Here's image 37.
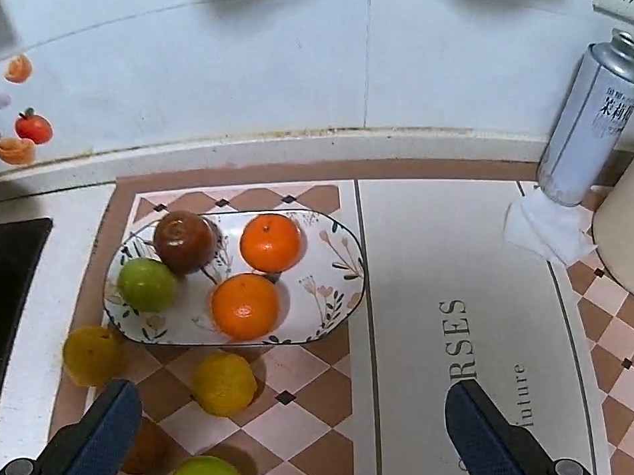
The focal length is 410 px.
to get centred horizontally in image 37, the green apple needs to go right.
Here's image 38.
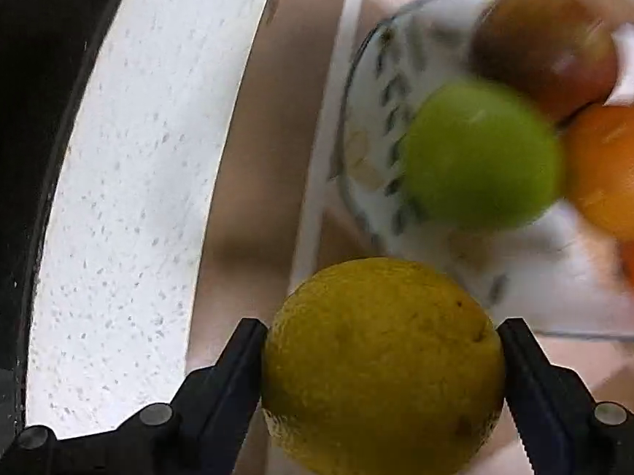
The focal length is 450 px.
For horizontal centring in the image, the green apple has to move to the left.
